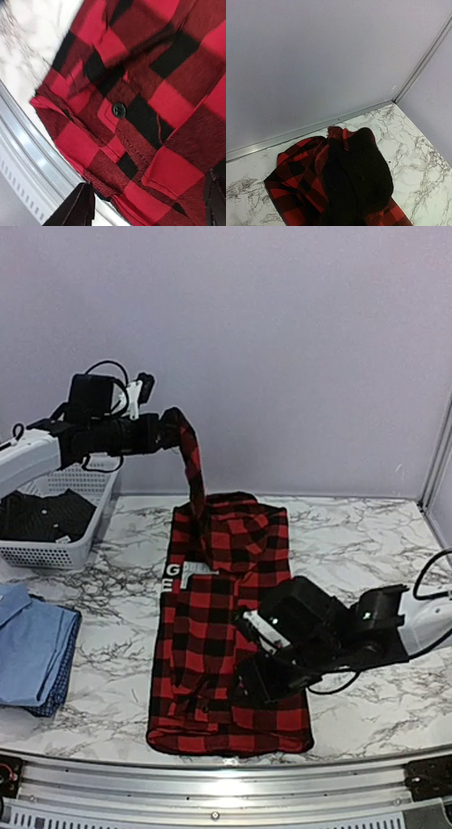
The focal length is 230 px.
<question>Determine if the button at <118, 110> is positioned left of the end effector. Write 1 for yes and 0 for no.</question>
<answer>1</answer>
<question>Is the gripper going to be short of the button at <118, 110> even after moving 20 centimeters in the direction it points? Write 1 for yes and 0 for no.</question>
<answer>0</answer>
